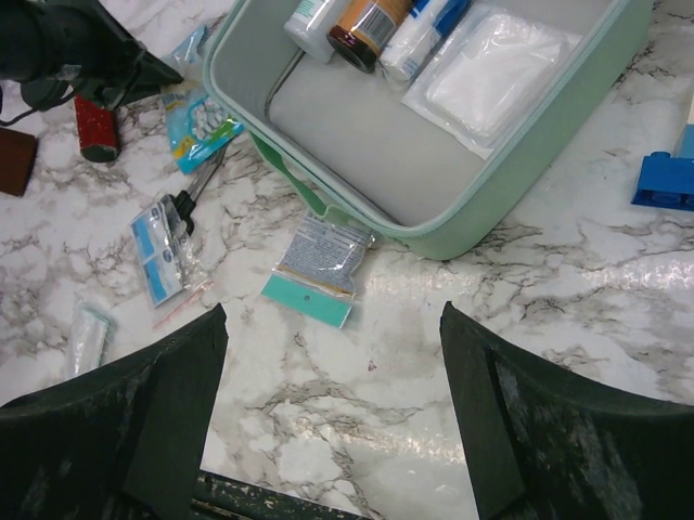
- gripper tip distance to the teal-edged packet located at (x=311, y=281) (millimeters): 194
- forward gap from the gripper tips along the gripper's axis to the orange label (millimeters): 263
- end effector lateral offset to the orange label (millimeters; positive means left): -25
